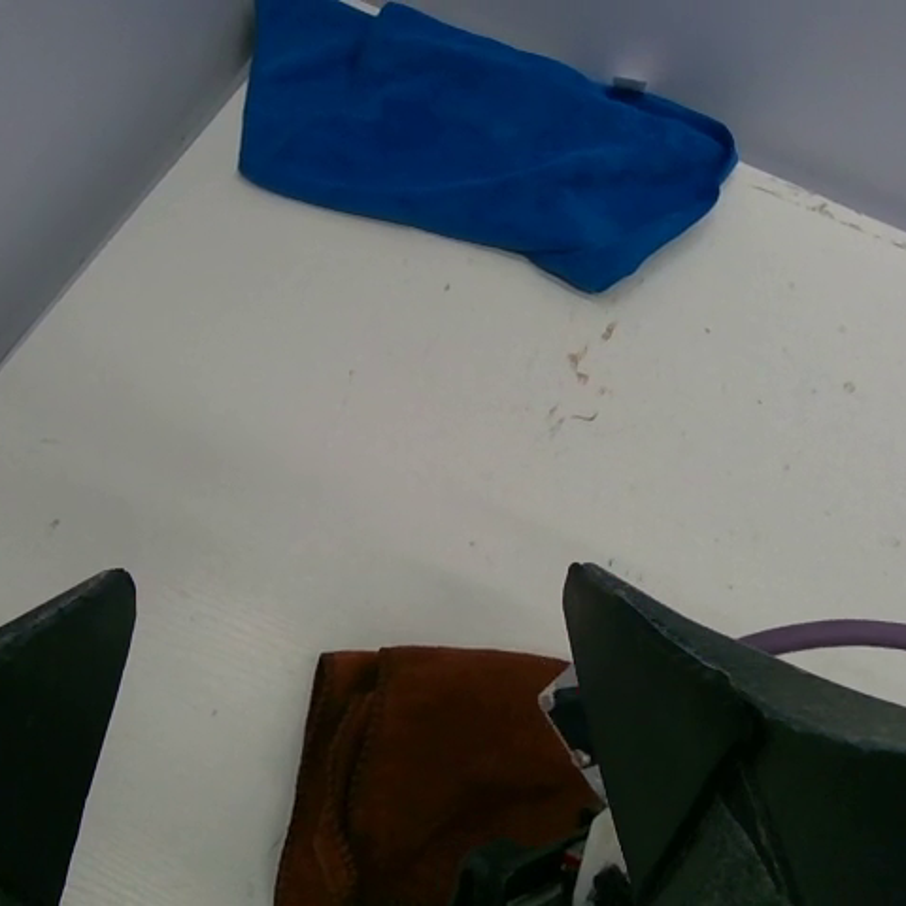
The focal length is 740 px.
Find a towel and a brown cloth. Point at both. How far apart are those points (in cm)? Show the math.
Towel: at (402, 117), depth: about 50.7 cm
Brown cloth: at (436, 759), depth: about 33.9 cm
Difference across the image: about 37.5 cm
Depth difference = 50.7 - 33.9 = 16.8 cm
Distance = sqrt(difference across the image^2 + depth difference^2) = sqrt(37.5^2 + 16.8^2) = 41.1 cm
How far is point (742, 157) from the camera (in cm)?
56.1
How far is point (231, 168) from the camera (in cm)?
49.6
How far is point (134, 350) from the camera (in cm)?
43.1
